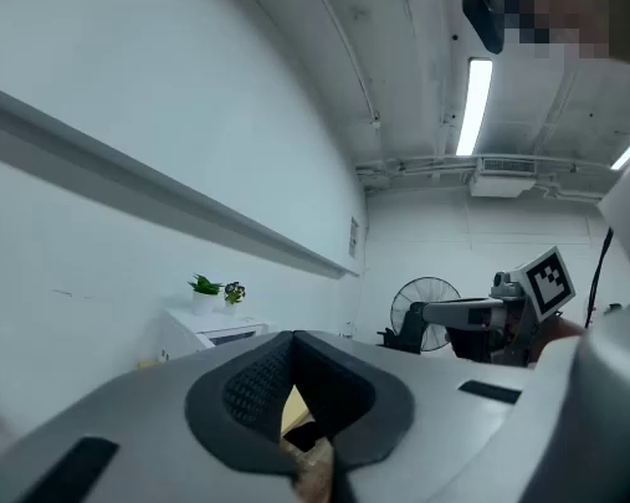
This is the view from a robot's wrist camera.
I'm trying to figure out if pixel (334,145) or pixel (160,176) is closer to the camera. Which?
pixel (160,176)
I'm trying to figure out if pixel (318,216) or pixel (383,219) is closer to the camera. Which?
pixel (318,216)
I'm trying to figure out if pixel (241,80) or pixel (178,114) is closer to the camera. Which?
pixel (178,114)
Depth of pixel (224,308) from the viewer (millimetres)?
roughly 789 mm
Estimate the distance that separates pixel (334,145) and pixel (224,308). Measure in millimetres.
roughly 2009 mm
